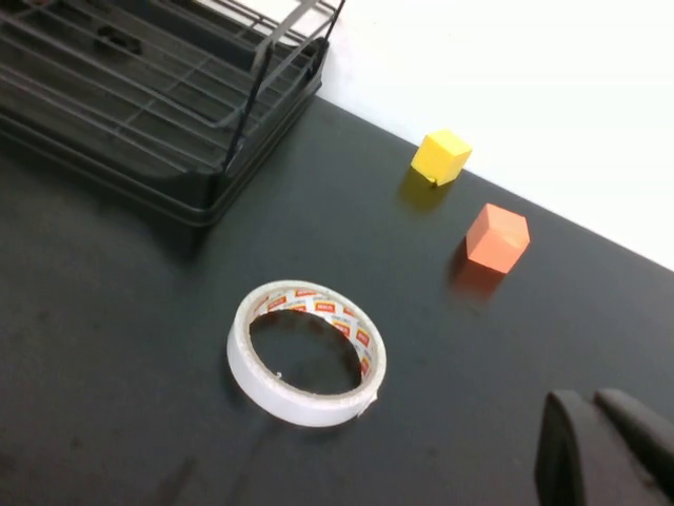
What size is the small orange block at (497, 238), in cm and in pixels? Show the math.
Real size ≈ 5.0 cm
Edge pixels: (487, 265), (509, 211)
Size in the image = √((509 - 487)² + (265 - 211)²) = 58 px
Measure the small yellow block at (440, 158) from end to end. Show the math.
Real size ≈ 4.7 cm
Edge pixels: (428, 178), (455, 135)
Size in the image = √((455 - 428)² + (178 - 135)²) = 51 px
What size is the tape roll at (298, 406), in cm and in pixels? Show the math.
Real size ≈ 9.2 cm
Edge pixels: (232, 328), (382, 381)
Size in the image = √((382 - 232)² + (381 - 328)²) = 159 px
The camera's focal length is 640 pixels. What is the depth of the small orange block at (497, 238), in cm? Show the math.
Distance from the camera = focal length · real size / size in the image = 640 · 5.0 / 58 = 55.2 cm
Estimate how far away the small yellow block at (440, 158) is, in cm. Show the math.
Distance from the camera = focal length · real size / size in the image = 640 · 4.7 / 51 = 59.0 cm
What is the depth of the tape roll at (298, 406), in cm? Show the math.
Distance from the camera = focal length · real size / size in the image = 640 · 9.2 / 159 = 37.0 cm
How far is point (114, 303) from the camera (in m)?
0.36
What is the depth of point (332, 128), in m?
0.60
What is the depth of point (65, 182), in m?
0.41
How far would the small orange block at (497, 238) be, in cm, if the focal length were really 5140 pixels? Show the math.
Distance from the camera = focal length · real size / size in the image = 5140 · 5.0 / 58 = 443.1 cm
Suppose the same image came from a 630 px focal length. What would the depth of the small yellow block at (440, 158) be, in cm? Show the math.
Distance from the camera = focal length · real size / size in the image = 630 · 4.7 / 51 = 58.1 cm
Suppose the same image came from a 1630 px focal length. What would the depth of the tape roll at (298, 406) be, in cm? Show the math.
Distance from the camera = focal length · real size / size in the image = 1630 · 9.2 / 159 = 94.3 cm
